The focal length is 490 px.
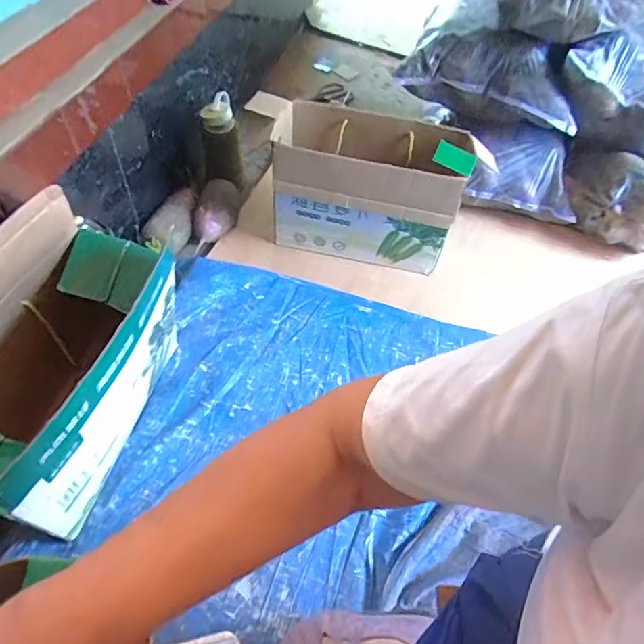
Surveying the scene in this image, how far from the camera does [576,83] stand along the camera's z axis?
87.2 cm

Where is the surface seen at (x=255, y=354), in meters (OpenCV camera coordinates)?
(-0.121, 0.060, 0.882)

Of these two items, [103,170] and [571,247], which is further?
[571,247]

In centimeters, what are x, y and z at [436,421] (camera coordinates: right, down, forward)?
(5.8, 5.0, 24.4)

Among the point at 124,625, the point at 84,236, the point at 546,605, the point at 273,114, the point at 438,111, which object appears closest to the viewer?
the point at 546,605

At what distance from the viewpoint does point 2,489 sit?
0.453m

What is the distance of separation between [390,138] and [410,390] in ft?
2.545

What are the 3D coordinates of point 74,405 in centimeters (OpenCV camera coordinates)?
(-25.7, 8.7, 50.5)

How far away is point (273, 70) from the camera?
118.8 cm

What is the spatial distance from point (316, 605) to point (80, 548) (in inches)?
13.74

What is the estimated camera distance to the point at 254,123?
3.361ft

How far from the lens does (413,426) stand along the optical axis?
0.253 metres

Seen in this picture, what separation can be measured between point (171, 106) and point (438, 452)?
0.883 meters

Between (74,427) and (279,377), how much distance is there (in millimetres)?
399

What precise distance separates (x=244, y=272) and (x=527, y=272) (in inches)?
28.16

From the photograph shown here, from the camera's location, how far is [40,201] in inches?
21.62

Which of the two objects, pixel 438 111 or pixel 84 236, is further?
pixel 438 111

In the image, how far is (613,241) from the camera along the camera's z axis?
1.105 metres

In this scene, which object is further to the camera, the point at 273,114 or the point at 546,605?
the point at 273,114

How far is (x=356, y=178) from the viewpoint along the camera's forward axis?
2.769 feet

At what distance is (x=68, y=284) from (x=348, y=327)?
50.0 cm

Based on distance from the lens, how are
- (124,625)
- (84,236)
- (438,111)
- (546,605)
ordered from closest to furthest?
(546,605)
(124,625)
(84,236)
(438,111)

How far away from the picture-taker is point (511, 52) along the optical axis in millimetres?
858
